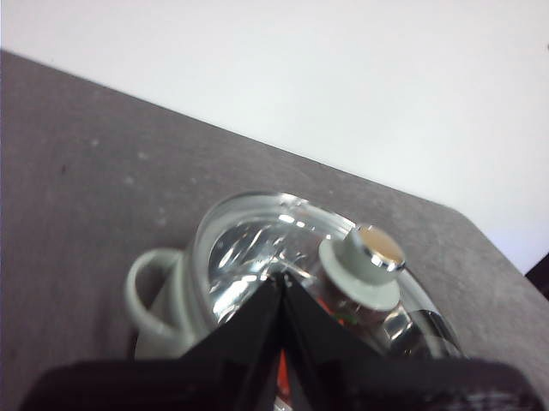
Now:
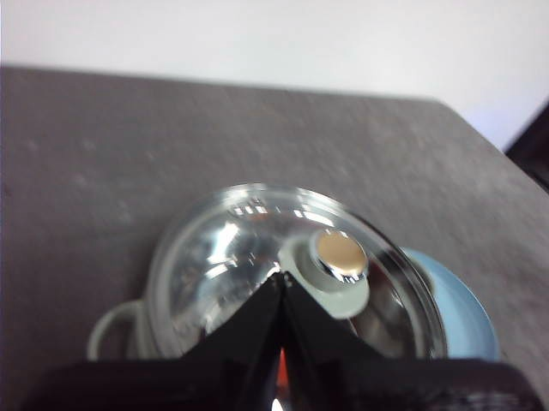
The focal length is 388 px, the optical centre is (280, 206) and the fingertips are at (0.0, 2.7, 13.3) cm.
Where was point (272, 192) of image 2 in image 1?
[310, 210]
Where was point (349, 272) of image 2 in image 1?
[388, 260]
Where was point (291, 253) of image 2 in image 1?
[331, 246]
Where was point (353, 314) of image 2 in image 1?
[382, 308]
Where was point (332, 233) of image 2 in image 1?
[374, 229]
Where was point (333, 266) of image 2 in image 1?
[374, 251]
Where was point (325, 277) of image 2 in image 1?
[364, 260]
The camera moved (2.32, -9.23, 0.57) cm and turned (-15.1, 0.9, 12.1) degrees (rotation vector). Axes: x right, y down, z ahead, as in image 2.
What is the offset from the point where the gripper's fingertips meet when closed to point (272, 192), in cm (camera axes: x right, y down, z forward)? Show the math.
In image 1: (310, 210)
Lens distortion: small
Without the rotation = (310, 210) rotated by (15.1, -0.9, -12.1) degrees = (294, 100)
Shift in y = 100 − 192 = -92 px
Pixels from centre = 100 − 206 = -106 px
Depth = (focal length × move down − pixels from centre × move ahead) ÷ shift = (388 × (-9.23) − (-106) × 0.57) ÷ (-92) = (-3581.24 − (-60.42)) ÷ (-92) = -3520.82 ÷ (-92) = 38.3 cm
Right of the camera = (x − centre x) × depth ÷ focal length = (272 − 280) × 38.3 ÷ 388 = -0.8 cm
Down from the camera = (y − centre y) × depth ÷ focal length = (192 − 206) × 38.3 ÷ 388 = -1.4 cm
Offset = (right, down, depth) − fingertips = (-0.8, -1.4, 38.3) − (0.0, 2.7, 13.3) = (-0.8, -4.1, 25.0) cm
Between the fingers? no
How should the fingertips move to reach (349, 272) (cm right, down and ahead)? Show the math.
In image 1: (388, 260)
Lens distortion: small
Without the rotation = (388, 260) rotated by (15.1, -0.9, -12.1) degrees = (380, 135)
Shift in y = 135 − 272 = -137 px
Pixels from centre = 135 − 206 = -71 px
Depth = (focal length × move down − pixels from centre × move ahead) ÷ shift = (388 × (-9.23) − (-71) × 0.57) ÷ (-137) = (-3581.24 − (-40.47)) ÷ (-137) = -3540.77 ÷ (-137) = 25.8 cm
Right of the camera = (x − centre x) × depth ÷ focal length = (349 − 280) × 25.8 ÷ 388 = 4.6 cm
Down from the camera = (y − centre y) × depth ÷ focal length = (272 − 206) × 25.8 ÷ 388 = 4.4 cm
Offset = (right, down, depth) − fingertips = (4.6, 4.4, 25.8) − (0.0, 2.7, 13.3) = (4.6, 1.7, 12.5) cm
Between the fingers? no
